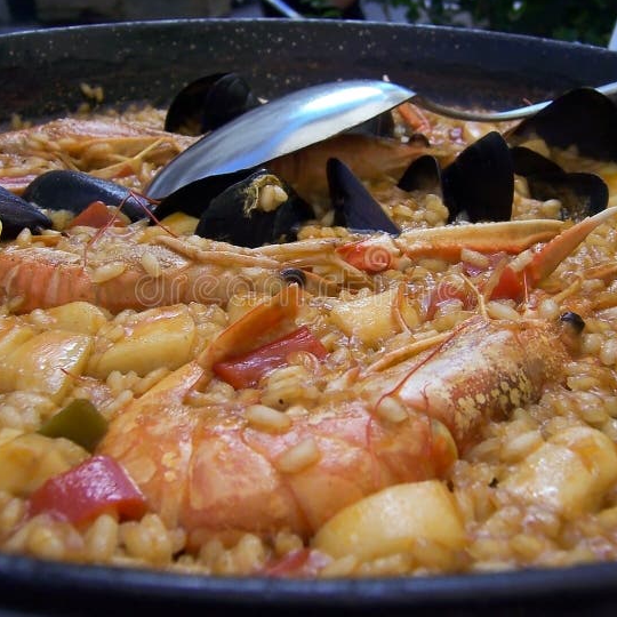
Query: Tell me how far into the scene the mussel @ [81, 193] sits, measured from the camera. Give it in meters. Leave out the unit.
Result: 0.385
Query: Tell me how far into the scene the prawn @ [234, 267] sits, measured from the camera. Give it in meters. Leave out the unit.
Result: 0.334
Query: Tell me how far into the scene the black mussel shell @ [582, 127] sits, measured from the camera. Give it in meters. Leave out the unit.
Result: 0.415
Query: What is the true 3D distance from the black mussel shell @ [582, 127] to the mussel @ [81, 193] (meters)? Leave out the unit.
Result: 0.199
